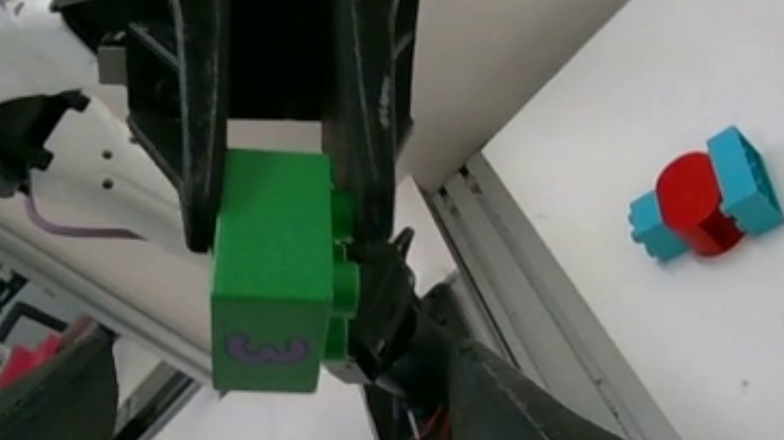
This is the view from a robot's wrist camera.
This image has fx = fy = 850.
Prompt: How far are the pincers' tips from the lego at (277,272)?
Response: 22 millimeters.

